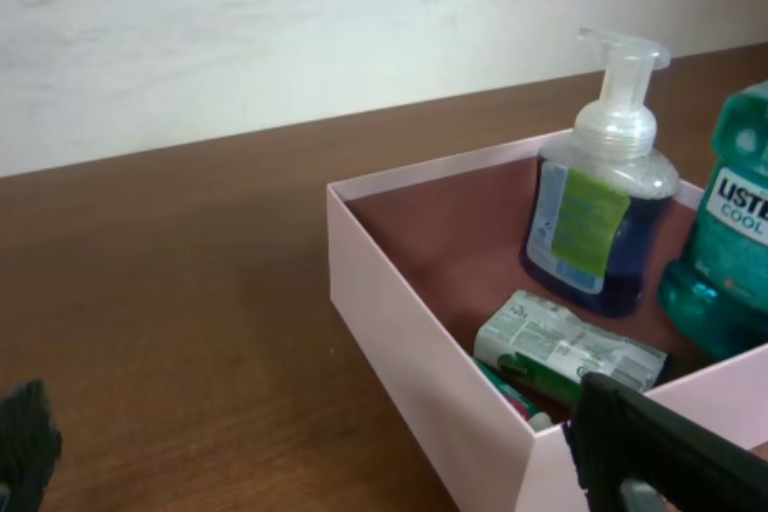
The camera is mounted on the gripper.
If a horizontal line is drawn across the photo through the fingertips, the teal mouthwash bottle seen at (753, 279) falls above it.
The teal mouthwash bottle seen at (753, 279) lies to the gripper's right.
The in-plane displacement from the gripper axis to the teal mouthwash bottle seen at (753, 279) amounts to 7.8 inches right and 2.4 inches down.
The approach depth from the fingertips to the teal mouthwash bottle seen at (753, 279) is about 5.3 inches.
